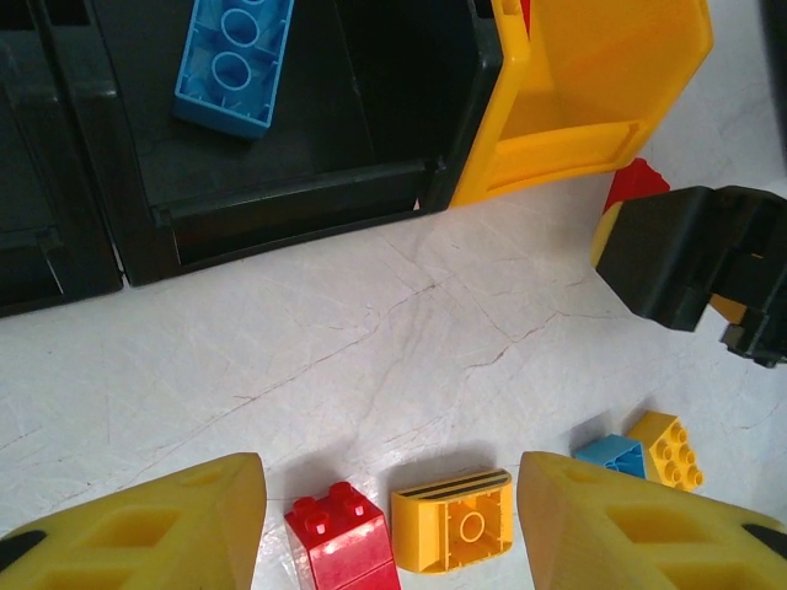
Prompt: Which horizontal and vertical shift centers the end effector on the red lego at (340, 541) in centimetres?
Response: 1.8 cm to the left and 8.4 cm down should do it.

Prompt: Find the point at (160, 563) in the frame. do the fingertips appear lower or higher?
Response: In the frame, the fingertips appear higher than the point at (160, 563).

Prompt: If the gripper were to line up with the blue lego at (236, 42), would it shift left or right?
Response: From what I can see, left.

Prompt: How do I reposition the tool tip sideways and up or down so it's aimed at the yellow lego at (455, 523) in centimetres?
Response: 3.0 cm to the right and 10.9 cm down.

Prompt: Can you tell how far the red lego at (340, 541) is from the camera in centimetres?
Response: Around 17.4 cm.

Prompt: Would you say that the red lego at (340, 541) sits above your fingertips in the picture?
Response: No.

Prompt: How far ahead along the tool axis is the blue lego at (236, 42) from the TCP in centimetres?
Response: It's 11.7 cm.

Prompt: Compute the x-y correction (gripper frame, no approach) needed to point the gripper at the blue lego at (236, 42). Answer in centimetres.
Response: The sideways and vertical offset from the gripper's axis to the blue lego at (236, 42) is 5.2 cm to the left and 7.9 cm up.

